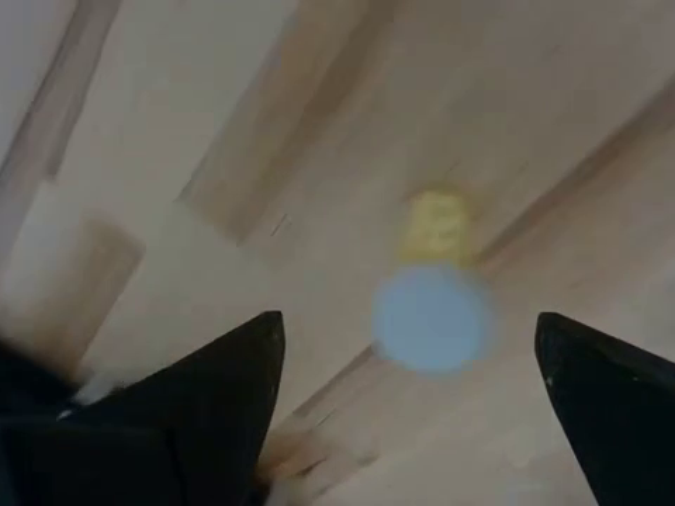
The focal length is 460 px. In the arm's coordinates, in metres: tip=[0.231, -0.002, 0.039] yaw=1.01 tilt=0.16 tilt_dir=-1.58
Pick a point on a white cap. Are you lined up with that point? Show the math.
White cap: pixel (435, 319)
Spot straight below the gripper: (416, 336)
Error right in the image ≈ 0.004 m
Error up in the image ≈ 0.008 m
Image right, in the arm's axes = (cos(yaw), sin(yaw)) = (cos(1.01), sin(1.01)) = (0.532, 0.847)
Image up, in the arm's axes = (-sin(yaw), cos(yaw)) = (-0.847, 0.532)
Move = error right · image right + error up · image up = 0.004 · (0.532, 0.847) + 0.008 · (-0.847, 0.532) = (-0.005, 0.008) m
Target = tip + move = (0.231, -0.002) + (-0.005, 0.008) = (0.226, 0.006) m
Length of the move = √((-0.005)² + 0.008²) = 0.009 m
Lined up (within 0.02 m)? 0.009 < 0.02, so yes
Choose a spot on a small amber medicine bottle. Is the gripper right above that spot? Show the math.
Small amber medicine bottle: pixel (438, 232)
Spot straight below the gripper: (416, 336)
Error right in the image ≈ 0.004 m
Error up in the image ≈ 0.005 m
Image right, in the arm's axes = (cos(yaw), sin(yaw)) = (cos(1.01), sin(1.01)) = (0.532, 0.847)
Image up, in the arm's axes = (-sin(yaw), cos(yaw)) = (-0.847, 0.532)
Move = error right · image right + error up · image up = 0.004 · (0.532, 0.847) + 0.005 · (-0.847, 0.532) = (-0.002, 0.006) m
Target = tip + move = (0.231, -0.002) + (-0.002, 0.006) = (0.229, 0.004) m
Length of the move = √((-0.002)² + 0.006²) = 0.006 m
Lined up (within 0.02 m)? 0.006 < 0.02, so yes
